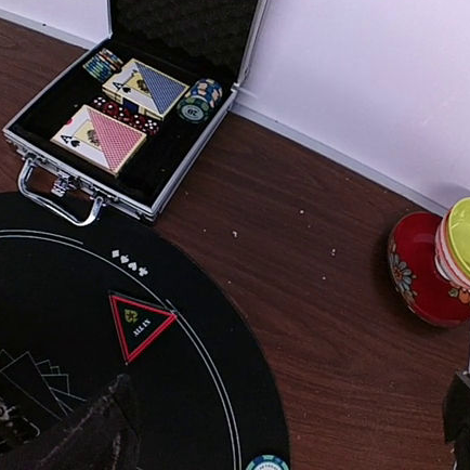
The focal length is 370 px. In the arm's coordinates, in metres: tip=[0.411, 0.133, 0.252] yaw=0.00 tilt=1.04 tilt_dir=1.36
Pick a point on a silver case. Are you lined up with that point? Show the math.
Silver case: at (102, 194)
Going straight down, the gripper lands at: (204, 416)
Offset right in the image ~ -0.123 m
Offset up in the image ~ 0.187 m
Image right, in the arm's axes = (cos(yaw), sin(yaw)) = (cos(0.00), sin(0.00)) = (1.000, 0.000)
Image up, in the arm's axes = (-sin(yaw), cos(yaw)) = (0.000, 1.000)
Move = offset right * image right + offset up * image up = -0.123 * (1.000, 0.000) + 0.187 * (0.000, 1.000) = (-0.123, 0.187) m
Goal = tip + move = (0.411, 0.133) + (-0.123, 0.187) = (0.288, 0.320) m
Distance to move = sqrt((-0.123)**2 + 0.187**2) = 0.224 m
Lined up (within 0.02 m)? 0.224 >= 0.02, so no
